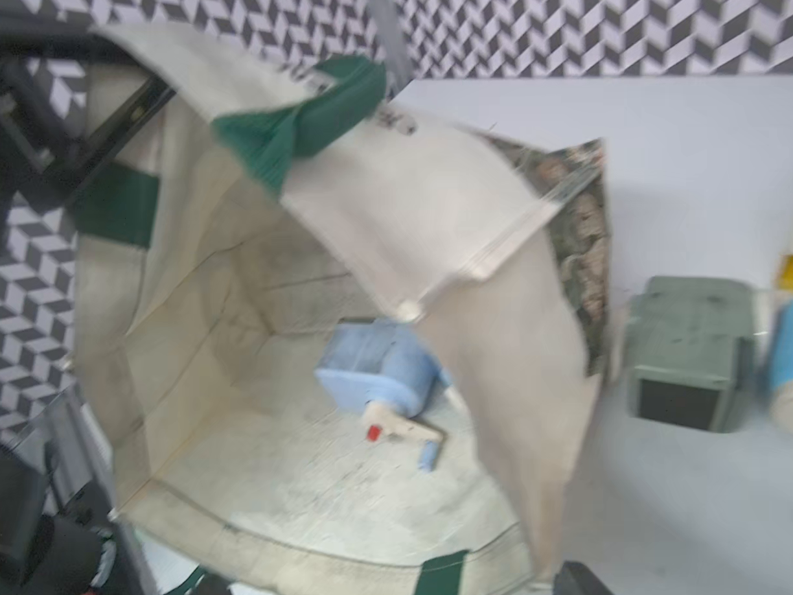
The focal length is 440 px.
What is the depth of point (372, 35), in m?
0.745
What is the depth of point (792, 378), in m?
0.214
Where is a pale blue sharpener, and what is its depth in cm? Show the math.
Location: (378, 361)
Opposite edges: (336, 326), (443, 440)
Size in pixels = sqrt((443 - 336)**2 + (440 - 326)**2) = 156 px
Actual size ~ 10.8 cm
Depth = focal length * actual size / size in pixels = 440 * 10.8 / 156 = 30.5 cm
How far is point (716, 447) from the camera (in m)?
0.259
